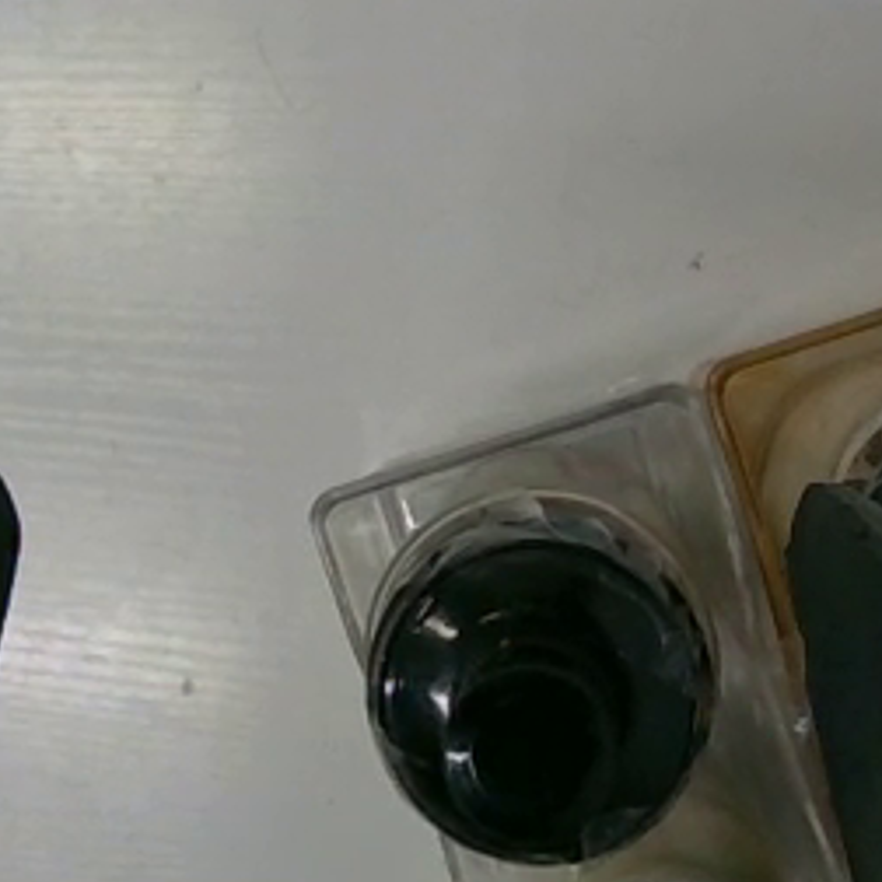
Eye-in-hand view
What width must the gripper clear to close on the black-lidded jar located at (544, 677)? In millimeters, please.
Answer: Roughly 56mm
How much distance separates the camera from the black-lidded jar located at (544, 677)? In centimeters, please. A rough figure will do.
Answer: Roughly 21cm
